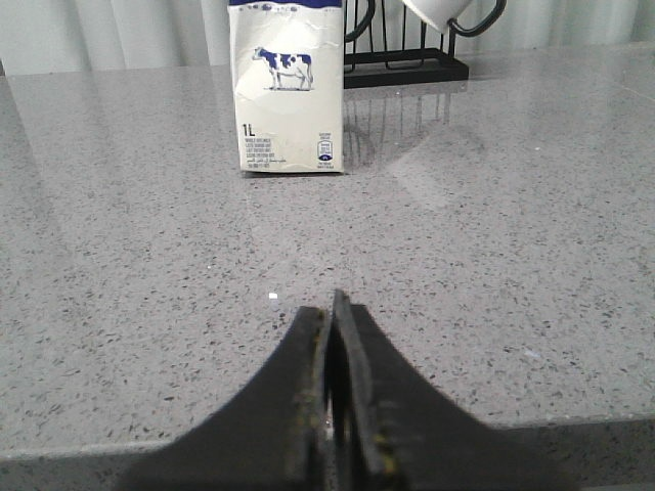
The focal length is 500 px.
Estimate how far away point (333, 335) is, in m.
0.11
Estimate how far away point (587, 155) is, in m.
0.37
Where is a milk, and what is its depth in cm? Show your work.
Position in the image: (285, 43)
Edges: (232, 86), (342, 86)
Size in the image = 342 - 232 = 110 px
Actual size ≈ 7.2 cm
Distance = focal length · actual size / size in the image = 500 · 7.2 / 110 = 32.7 cm
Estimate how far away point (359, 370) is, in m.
0.09
